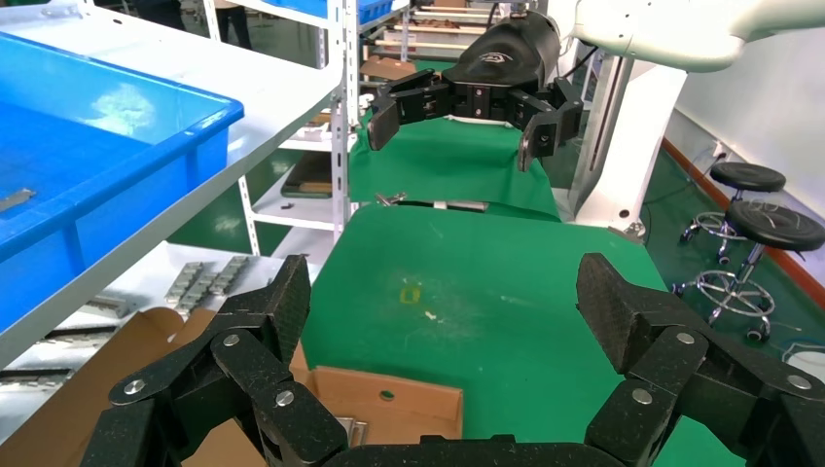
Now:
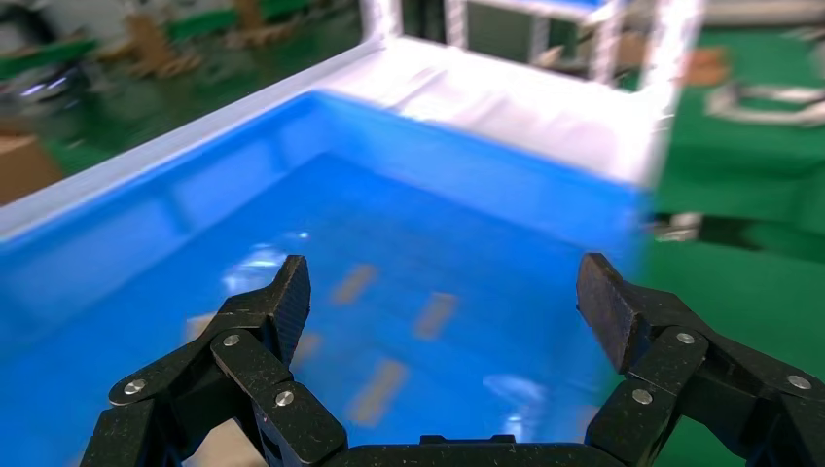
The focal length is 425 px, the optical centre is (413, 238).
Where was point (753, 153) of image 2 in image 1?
[471, 147]
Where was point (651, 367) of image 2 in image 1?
on the gripper
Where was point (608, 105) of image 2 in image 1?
[282, 72]
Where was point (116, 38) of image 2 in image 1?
out of view
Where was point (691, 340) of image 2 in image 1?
on the gripper
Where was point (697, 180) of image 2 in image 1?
[437, 172]
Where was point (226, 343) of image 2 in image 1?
on the gripper
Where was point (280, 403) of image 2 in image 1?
on the gripper
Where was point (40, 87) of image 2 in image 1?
out of view
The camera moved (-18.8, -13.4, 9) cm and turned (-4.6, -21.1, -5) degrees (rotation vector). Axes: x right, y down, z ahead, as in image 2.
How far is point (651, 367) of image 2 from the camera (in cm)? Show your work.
Same point in image 1: it moves with the camera, so can't triangulate
Depth by eye ≈ 9.4 cm
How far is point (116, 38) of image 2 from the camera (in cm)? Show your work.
Same point in image 1: out of view, so can't triangulate
Depth by eye ≈ 299.4 cm
